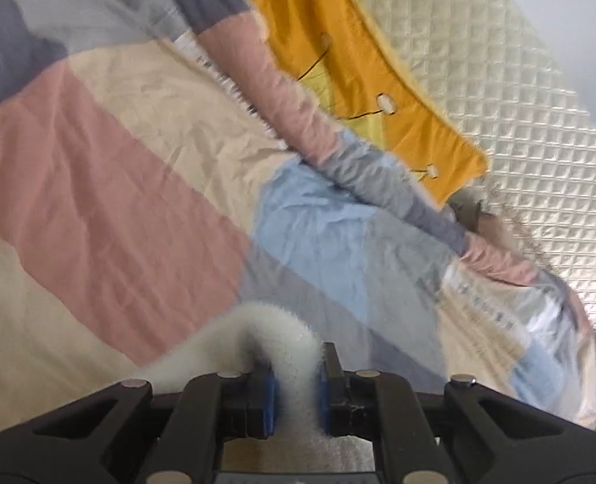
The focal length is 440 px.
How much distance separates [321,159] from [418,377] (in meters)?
0.325

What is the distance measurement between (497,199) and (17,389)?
1.161 m

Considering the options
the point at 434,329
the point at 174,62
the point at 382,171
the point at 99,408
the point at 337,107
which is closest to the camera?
the point at 99,408

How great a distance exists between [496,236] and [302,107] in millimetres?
670

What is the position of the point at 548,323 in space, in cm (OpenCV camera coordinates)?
(57.0, 18.3, 86.4)

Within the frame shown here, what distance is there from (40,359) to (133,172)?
0.186 m

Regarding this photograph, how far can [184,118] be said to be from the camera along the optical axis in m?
0.442

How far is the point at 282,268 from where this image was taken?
423 millimetres

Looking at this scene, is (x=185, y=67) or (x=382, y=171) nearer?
(x=185, y=67)

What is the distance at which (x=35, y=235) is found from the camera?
0.756 feet

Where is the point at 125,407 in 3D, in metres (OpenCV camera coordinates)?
(-0.036, 0.034, 0.081)

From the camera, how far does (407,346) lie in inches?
20.17

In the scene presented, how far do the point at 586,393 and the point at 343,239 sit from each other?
837 millimetres

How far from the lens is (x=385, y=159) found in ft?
2.273

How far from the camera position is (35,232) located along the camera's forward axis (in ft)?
0.760

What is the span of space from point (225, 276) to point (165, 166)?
0.374ft

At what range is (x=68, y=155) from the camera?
28.3cm

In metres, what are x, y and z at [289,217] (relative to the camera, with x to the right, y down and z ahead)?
(-0.009, -0.028, 0.502)

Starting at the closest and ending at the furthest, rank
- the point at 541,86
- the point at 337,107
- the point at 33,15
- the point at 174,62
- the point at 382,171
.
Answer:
the point at 33,15, the point at 174,62, the point at 382,171, the point at 337,107, the point at 541,86

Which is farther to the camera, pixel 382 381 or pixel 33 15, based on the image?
pixel 33 15

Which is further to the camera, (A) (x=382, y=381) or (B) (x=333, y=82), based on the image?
(B) (x=333, y=82)

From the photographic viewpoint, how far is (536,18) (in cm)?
93.6

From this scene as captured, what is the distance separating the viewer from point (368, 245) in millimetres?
592
